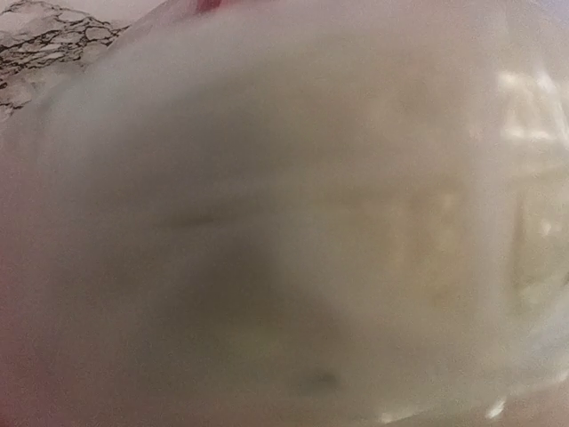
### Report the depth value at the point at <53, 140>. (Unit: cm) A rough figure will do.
9 centimeters

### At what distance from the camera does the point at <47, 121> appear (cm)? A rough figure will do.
9 centimeters

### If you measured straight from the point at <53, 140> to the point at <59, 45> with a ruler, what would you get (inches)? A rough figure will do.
2 inches

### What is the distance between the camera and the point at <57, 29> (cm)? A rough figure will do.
9 centimeters

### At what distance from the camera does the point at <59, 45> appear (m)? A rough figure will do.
0.09 meters

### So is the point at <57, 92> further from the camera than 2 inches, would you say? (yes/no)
Yes

